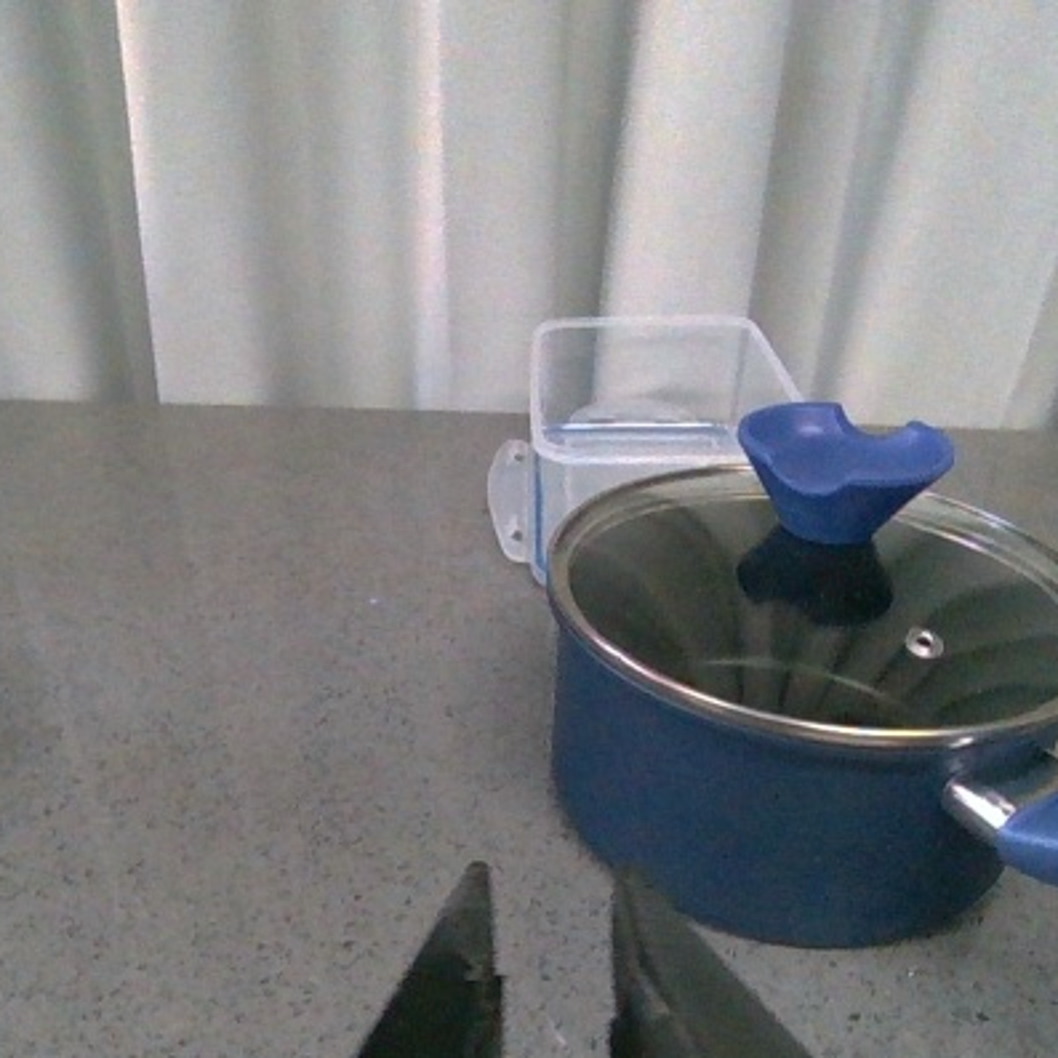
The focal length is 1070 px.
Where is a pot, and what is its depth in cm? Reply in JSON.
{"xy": [779, 779], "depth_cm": 29.2}
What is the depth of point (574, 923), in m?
0.341
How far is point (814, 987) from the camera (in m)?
0.319
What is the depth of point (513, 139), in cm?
63.5
